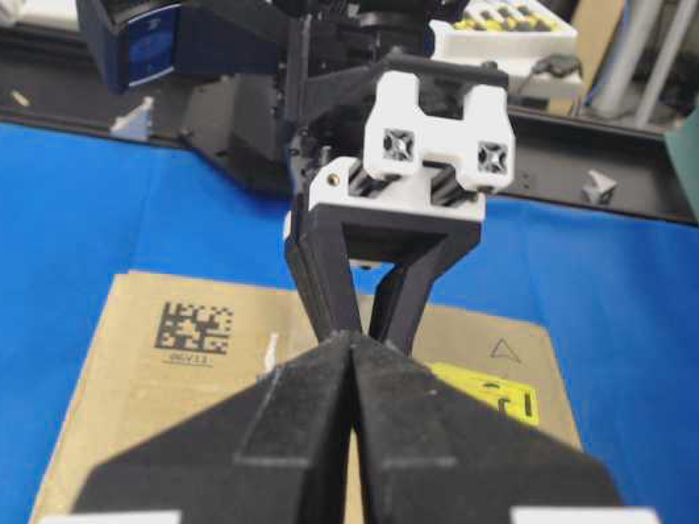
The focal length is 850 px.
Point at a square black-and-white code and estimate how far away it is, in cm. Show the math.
Location: (190, 328)
Endpoints: (160, 324), (230, 331)
Size in the image = sqrt((230 - 160)**2 + (331 - 324)**2) = 70 px
True size ~ 3.0 cm
Depth = focal length * true size / size in the image = 850 * 3.0 / 70 = 36.4 cm
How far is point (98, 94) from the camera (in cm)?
77.9
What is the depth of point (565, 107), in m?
1.057
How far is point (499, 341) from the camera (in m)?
0.399
